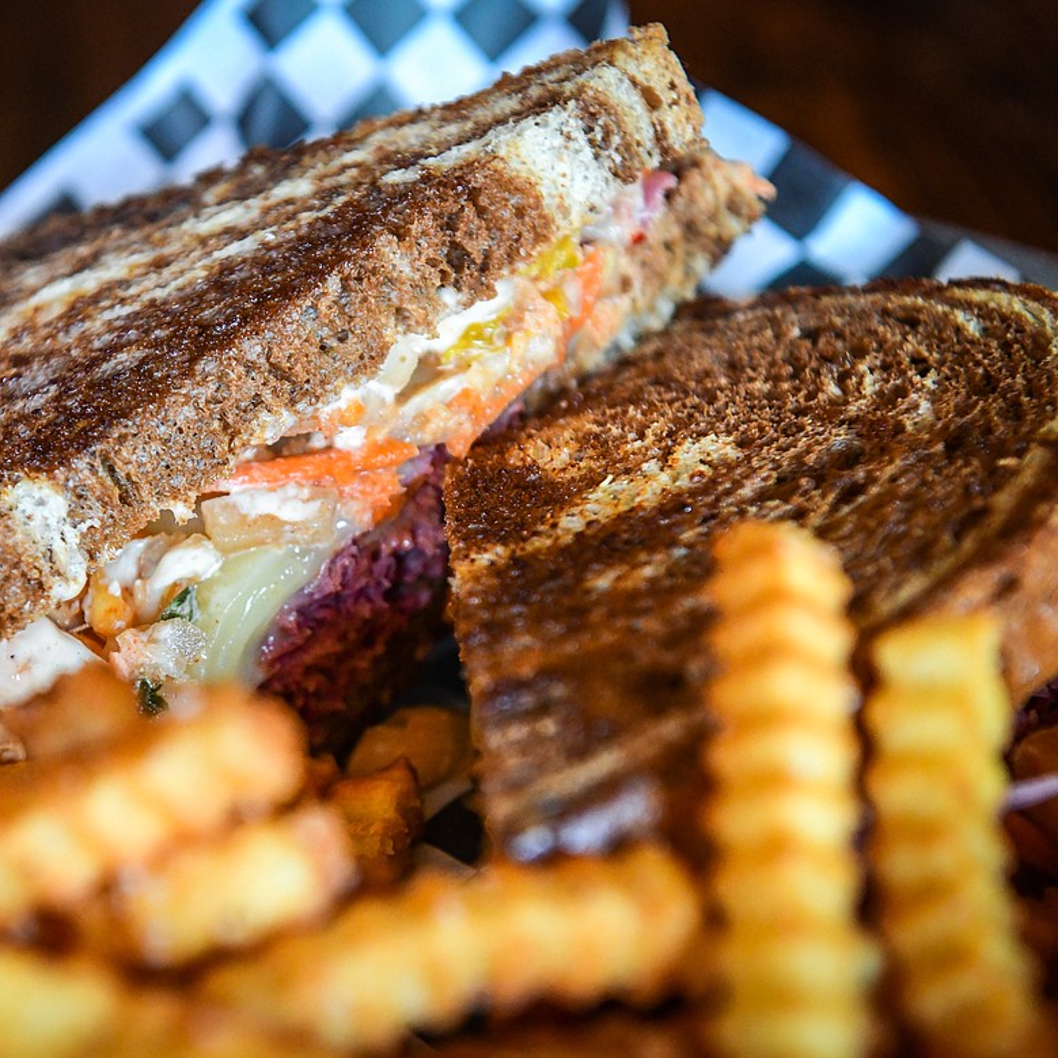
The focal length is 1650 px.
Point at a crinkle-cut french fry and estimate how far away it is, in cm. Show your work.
Position in the image: (473, 948)
Edges: (205, 996), (697, 906)
Span in the image = √((697 - 205)² + (996 - 906)²) = 500 px
Real span ≈ 4.4 cm
Depth = focal length × real span / span in the image = 1650 × 4.4 / 500 = 14.5 cm
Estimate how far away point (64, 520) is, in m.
0.21
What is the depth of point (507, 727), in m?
0.18
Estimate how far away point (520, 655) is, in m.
0.18
